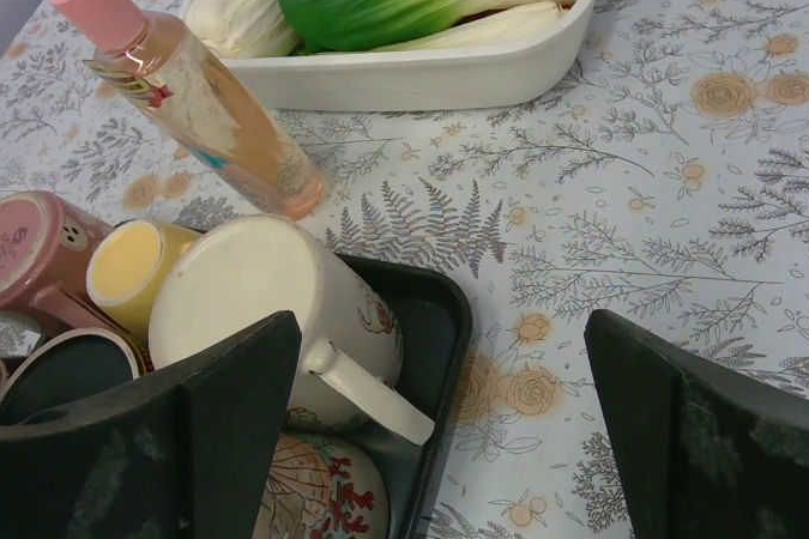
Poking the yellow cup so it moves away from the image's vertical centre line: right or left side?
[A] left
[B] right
[B] right
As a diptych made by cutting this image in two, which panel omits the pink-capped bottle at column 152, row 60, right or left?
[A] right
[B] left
[A] right
